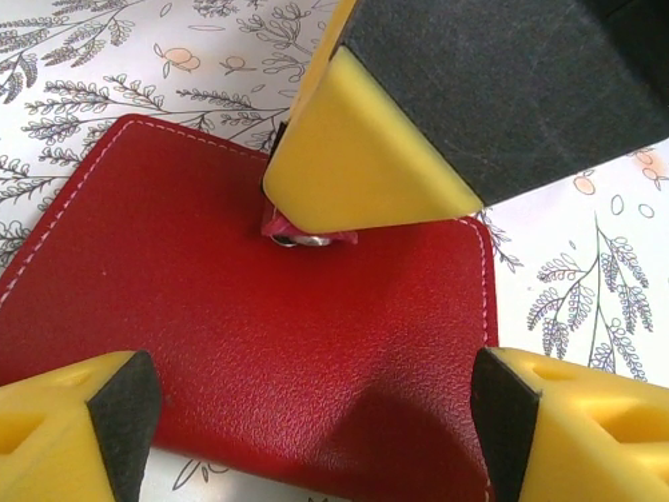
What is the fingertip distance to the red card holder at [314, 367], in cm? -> 1.3
